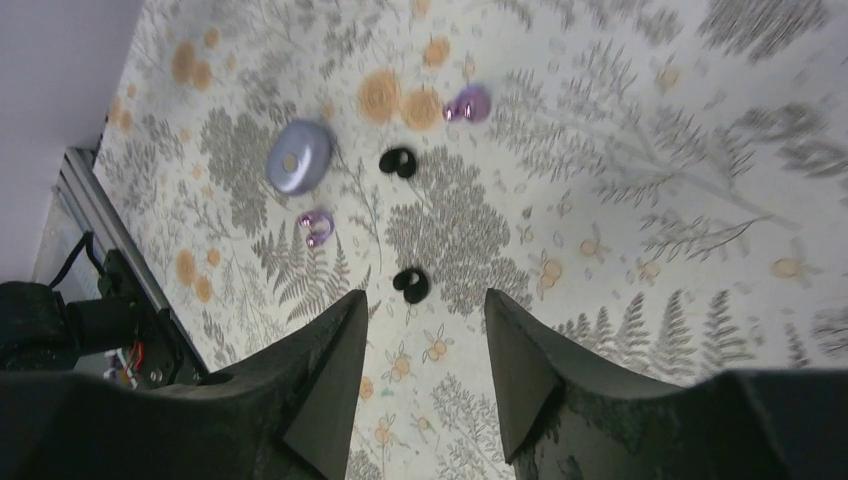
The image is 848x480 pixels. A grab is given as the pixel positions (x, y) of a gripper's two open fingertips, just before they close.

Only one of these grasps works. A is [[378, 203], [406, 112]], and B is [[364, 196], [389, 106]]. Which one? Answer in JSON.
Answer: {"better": "A", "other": "misses"}

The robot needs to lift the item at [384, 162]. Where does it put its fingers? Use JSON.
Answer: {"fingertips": [[388, 131], [405, 204]]}

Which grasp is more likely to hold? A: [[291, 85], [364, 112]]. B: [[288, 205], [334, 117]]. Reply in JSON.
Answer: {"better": "B", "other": "misses"}

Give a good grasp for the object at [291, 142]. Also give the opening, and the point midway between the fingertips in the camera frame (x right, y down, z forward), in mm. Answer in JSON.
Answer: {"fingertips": [[281, 199], [338, 121]], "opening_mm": 89, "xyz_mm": [-98, -67, 353]}

